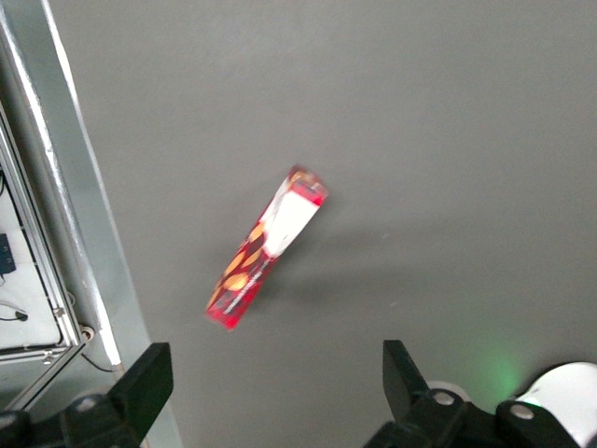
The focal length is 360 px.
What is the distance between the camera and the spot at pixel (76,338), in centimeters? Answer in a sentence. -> The estimated depth of the spot at pixel (76,338) from the camera is 138.7 centimetres.
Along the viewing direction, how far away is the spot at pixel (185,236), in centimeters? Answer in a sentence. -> Looking through the camera, the spot at pixel (185,236) is about 52.7 centimetres away.
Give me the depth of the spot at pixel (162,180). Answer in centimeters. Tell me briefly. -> The depth of the spot at pixel (162,180) is 50.3 centimetres.
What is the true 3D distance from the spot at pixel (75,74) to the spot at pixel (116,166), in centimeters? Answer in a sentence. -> In the real scene, the spot at pixel (75,74) and the spot at pixel (116,166) are separated by 12.3 centimetres, point to point.
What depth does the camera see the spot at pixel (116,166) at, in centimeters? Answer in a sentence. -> The z-distance from the camera to the spot at pixel (116,166) is 49.5 centimetres.
